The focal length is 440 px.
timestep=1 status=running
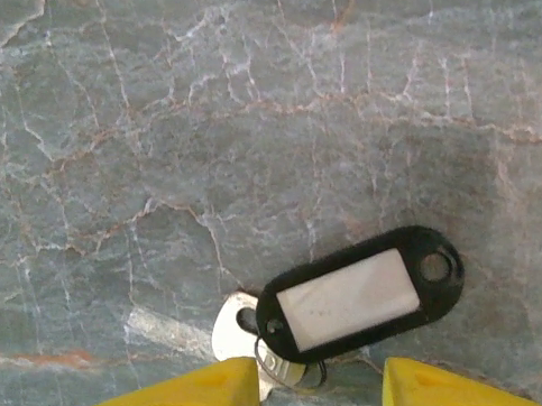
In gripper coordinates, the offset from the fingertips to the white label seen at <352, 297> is 0.3 inches right, 0.5 inches up and 0.4 inches forward.
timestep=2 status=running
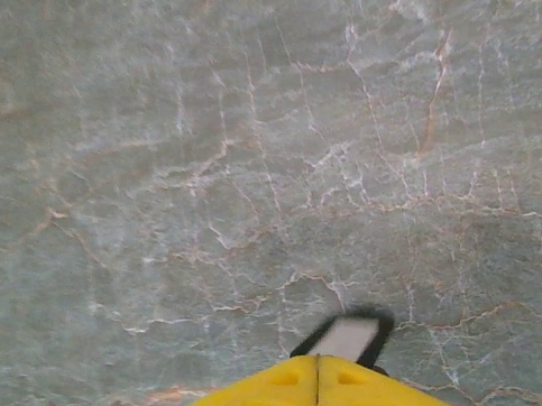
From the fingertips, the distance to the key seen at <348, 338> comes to 2.1 inches.
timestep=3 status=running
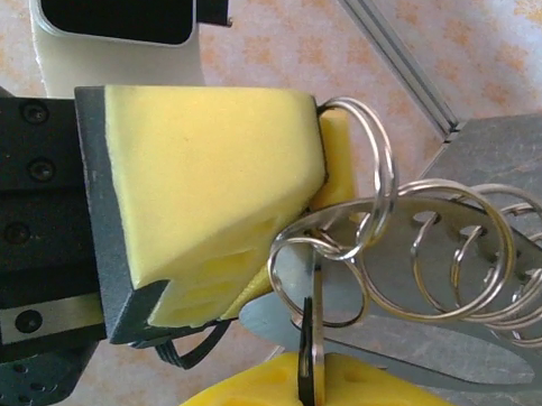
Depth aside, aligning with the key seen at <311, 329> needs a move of 0.1 inches left and 0.6 inches up.
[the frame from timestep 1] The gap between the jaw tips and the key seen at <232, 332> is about 1.1 inches.
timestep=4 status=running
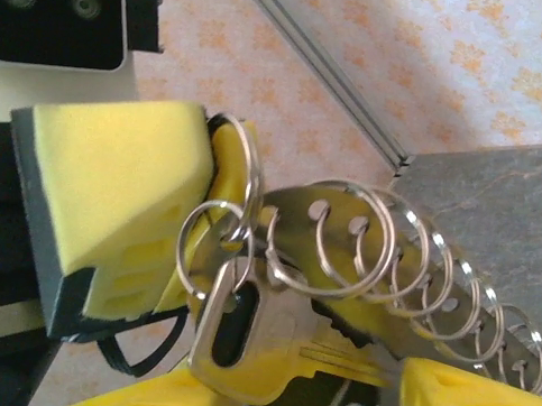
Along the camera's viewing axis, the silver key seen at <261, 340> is 3.2 inches out.
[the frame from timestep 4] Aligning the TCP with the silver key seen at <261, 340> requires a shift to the left.
